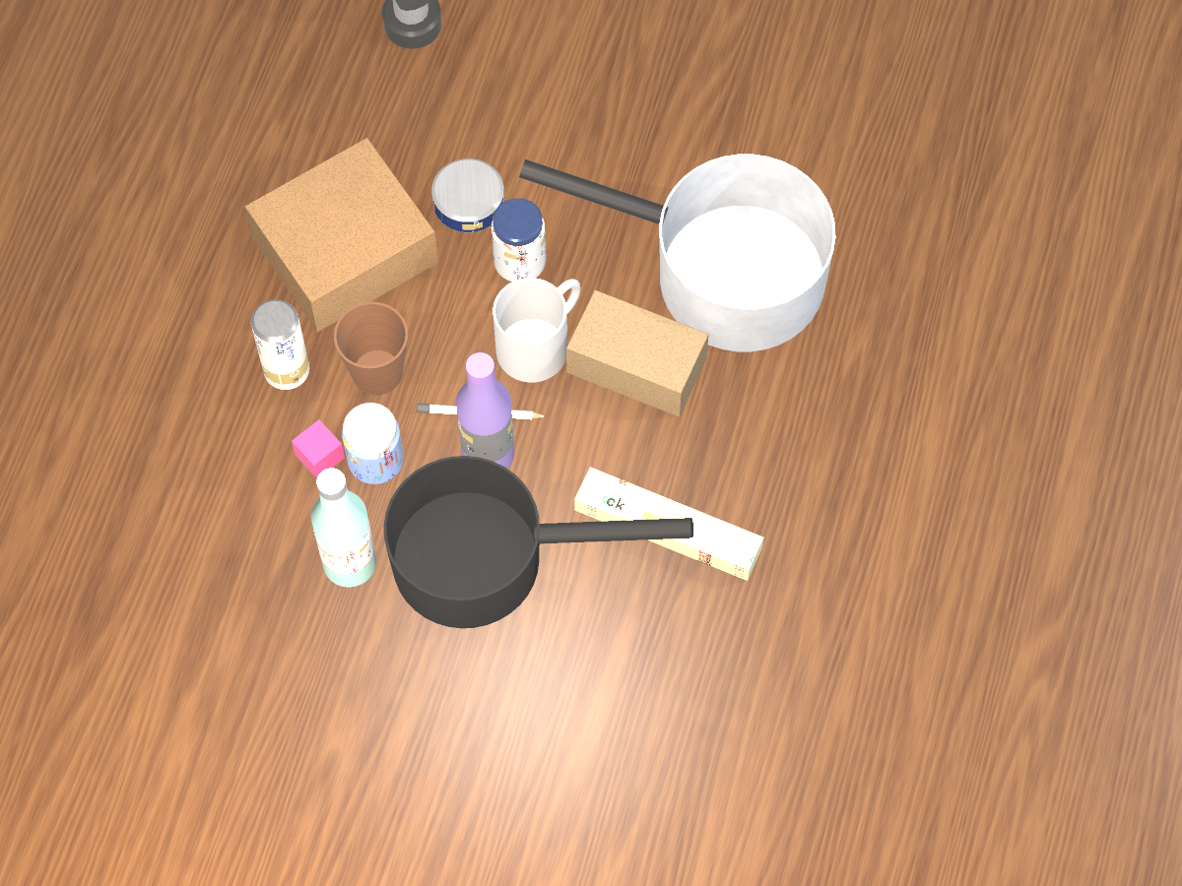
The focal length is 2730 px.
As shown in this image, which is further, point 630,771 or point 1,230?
point 1,230

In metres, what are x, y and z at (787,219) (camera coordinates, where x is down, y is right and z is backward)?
(-0.265, 0.232, -3.220)

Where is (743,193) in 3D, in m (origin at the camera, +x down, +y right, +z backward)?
(-0.293, 0.179, -3.203)

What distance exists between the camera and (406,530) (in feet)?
10.044

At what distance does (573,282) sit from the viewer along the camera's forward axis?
3099mm

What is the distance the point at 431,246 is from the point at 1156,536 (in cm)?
89.0

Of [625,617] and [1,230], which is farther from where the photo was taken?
[1,230]

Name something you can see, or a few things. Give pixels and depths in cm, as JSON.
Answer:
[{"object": "cube", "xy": [318, 448], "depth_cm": 306.3}, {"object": "jar", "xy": [518, 239], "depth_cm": 309.7}]

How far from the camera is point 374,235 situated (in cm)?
312.9

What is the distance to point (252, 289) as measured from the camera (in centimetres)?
318.9

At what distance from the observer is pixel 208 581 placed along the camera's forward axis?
3.042 meters

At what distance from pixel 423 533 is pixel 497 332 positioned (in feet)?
0.791

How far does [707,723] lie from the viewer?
297.3 centimetres

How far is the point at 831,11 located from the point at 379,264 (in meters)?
0.666

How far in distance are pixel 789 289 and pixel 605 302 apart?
22.9 centimetres

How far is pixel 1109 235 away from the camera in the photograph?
3215 mm

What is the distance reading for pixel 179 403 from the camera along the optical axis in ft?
10.270
